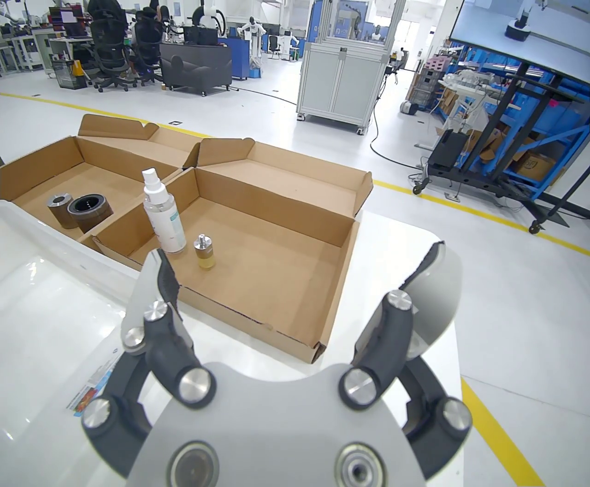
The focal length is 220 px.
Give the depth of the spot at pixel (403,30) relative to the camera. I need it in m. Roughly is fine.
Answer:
The depth is 4.43 m.
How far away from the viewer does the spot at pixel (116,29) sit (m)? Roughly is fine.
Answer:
It's roughly 2.82 m from the lens.
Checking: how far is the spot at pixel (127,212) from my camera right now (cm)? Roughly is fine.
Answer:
The spot at pixel (127,212) sits about 32 cm away.
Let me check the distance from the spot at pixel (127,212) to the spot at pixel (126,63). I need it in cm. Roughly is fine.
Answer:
approx 441 cm
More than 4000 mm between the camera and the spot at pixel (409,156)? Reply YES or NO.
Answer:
NO
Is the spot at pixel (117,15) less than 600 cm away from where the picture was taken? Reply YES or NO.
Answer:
YES
